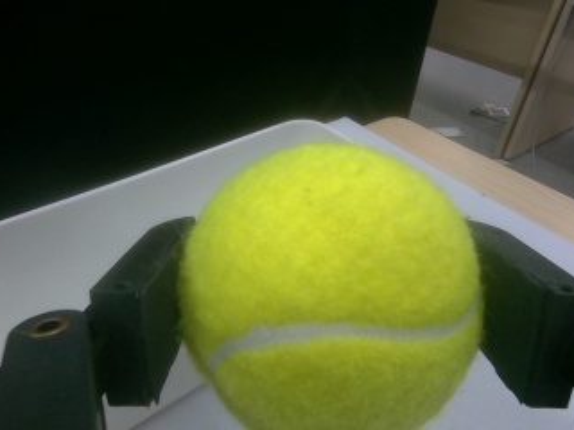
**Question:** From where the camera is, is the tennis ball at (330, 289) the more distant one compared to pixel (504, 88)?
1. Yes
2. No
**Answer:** 2

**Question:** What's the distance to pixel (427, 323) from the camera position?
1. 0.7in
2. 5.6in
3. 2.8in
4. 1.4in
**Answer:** 3

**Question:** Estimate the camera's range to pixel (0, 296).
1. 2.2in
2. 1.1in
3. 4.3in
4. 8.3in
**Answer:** 4

